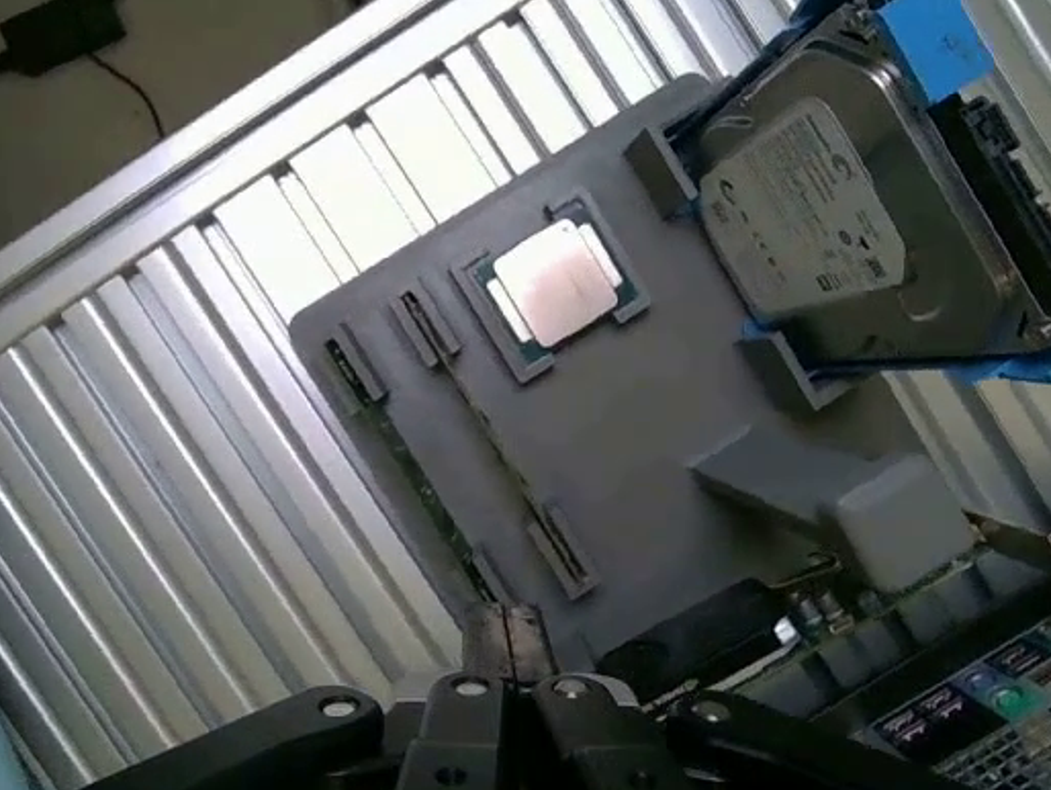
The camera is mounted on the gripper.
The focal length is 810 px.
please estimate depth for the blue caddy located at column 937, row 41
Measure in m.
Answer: 0.185 m
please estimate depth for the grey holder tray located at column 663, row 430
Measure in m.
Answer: 0.341 m
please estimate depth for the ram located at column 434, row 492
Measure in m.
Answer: 0.341 m
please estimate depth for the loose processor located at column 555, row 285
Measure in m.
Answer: 0.326 m
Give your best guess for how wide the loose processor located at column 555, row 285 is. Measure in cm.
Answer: 4.8 cm
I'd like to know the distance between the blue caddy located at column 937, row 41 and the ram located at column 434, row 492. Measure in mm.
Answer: 231 mm
